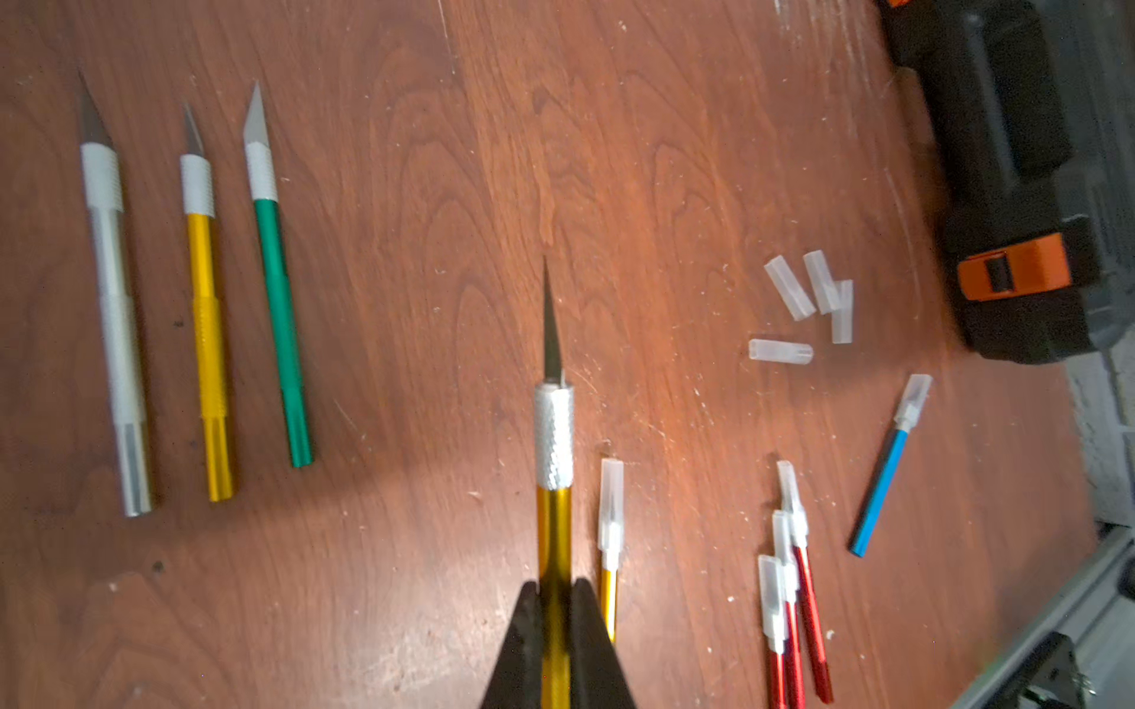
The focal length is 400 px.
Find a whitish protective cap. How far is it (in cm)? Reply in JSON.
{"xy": [801, 308], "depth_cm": 25.7}
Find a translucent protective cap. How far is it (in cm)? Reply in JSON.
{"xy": [612, 527], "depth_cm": 19.0}
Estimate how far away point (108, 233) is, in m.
0.133
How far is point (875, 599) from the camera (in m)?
0.278
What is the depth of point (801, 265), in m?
0.273
